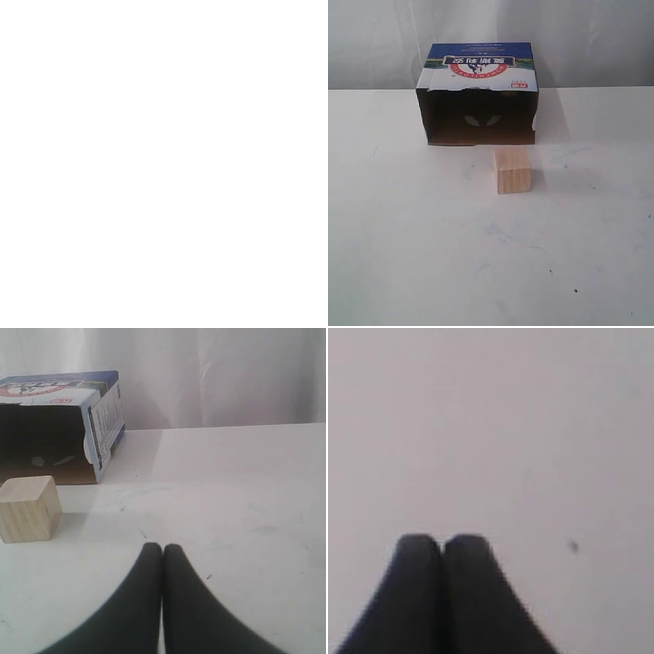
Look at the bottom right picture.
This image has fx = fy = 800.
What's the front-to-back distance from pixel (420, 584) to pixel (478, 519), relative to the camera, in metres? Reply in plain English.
Pixel (478, 519) sits deeper in the scene than pixel (420, 584), by 0.169 m.

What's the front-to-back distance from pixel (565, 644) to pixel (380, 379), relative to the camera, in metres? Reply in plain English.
Pixel (380, 379) sits deeper in the scene than pixel (565, 644), by 0.076 m.

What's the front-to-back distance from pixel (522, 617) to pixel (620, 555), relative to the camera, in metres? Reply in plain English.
Pixel (620, 555) sits deeper in the scene than pixel (522, 617), by 0.166 m.

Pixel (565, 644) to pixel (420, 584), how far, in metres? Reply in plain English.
The actual distance between pixel (565, 644) and pixel (420, 584) is close to 0.147 m.

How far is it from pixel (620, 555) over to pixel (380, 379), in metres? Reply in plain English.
A straight line from pixel (620, 555) to pixel (380, 379) would be 0.120 m long.

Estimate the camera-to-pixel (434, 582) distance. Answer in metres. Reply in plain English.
The depth of pixel (434, 582) is 0.101 m.

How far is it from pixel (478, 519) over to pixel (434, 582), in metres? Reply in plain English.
Taking depth into account, pixel (478, 519) and pixel (434, 582) are 0.169 m apart.

